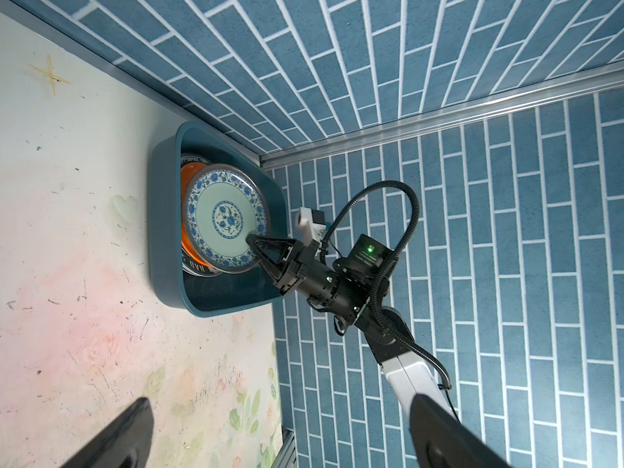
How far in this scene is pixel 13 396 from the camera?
0.18 meters

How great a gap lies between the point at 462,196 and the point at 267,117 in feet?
1.46

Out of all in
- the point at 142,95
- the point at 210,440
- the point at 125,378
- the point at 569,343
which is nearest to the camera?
the point at 125,378

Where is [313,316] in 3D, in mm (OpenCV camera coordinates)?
(0, 210, 704)

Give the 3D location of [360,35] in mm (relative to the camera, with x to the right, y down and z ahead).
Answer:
(58, -232, 354)

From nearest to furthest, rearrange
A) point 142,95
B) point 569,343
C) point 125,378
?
point 125,378
point 142,95
point 569,343

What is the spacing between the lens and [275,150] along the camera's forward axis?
0.70m

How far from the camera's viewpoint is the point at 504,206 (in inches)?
23.41

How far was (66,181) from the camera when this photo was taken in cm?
24.5

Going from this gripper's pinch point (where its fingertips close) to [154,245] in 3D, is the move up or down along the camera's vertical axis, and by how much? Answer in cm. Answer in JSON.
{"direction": "up", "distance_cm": 4.2}

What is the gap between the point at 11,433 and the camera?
0.18m

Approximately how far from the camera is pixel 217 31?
30.8cm

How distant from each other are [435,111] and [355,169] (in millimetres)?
190

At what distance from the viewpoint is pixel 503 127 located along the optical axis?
0.60m

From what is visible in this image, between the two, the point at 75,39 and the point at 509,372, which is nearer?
the point at 75,39

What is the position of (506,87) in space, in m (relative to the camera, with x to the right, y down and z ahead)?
(0.354, -0.252, 0.550)

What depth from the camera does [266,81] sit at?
1.356 feet

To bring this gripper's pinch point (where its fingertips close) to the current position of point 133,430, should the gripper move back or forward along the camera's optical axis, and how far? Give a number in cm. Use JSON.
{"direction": "back", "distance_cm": 2.1}

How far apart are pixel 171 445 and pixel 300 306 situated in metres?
0.42

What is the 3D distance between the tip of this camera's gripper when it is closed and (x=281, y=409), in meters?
0.77

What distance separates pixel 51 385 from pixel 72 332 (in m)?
0.05

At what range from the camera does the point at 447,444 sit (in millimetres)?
73

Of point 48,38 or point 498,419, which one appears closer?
point 48,38

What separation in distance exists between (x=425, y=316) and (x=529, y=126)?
41.4 centimetres

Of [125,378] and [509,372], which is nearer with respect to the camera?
[125,378]

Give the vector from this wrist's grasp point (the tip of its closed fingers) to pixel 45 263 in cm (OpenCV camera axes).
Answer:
(-24.3, -3.1, 12.8)

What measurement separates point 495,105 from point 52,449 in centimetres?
82.6
